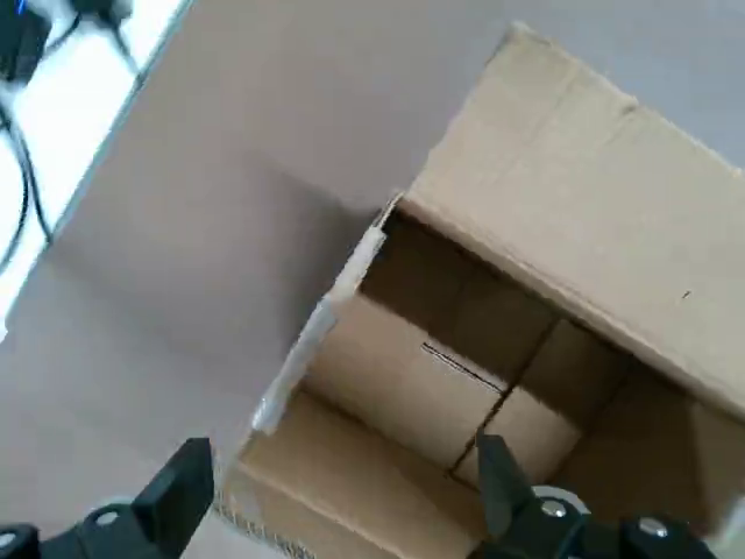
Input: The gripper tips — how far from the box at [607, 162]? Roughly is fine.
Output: 0.22 m.
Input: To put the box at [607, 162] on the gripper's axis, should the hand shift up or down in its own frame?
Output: Up.
